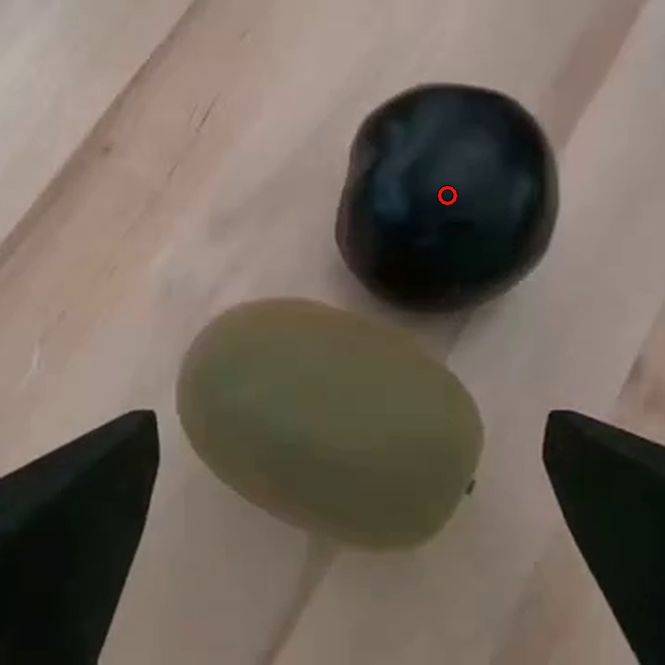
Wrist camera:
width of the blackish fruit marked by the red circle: 5.3 centimetres.
